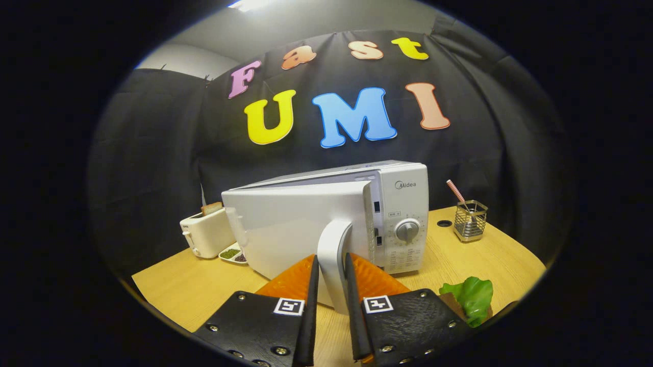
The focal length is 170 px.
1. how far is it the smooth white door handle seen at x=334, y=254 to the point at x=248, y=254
roughly 27.3 centimetres
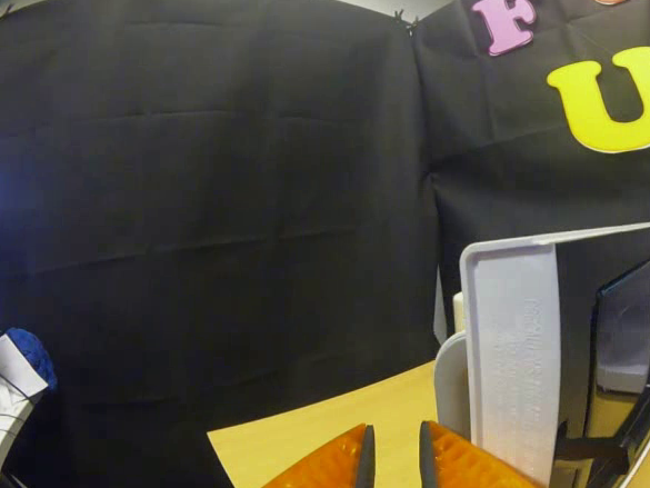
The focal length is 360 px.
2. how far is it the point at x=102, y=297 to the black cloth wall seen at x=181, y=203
roughly 29.4 centimetres
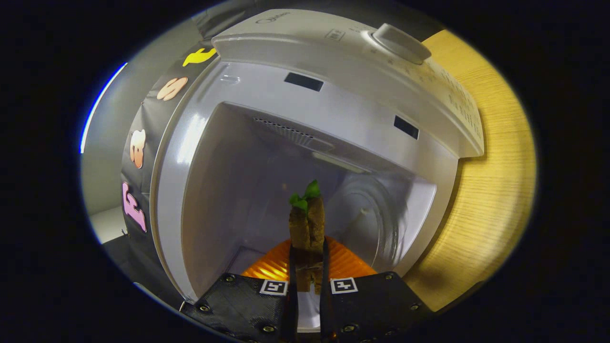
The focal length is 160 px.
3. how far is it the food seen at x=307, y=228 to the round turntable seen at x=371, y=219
roughly 9.8 centimetres
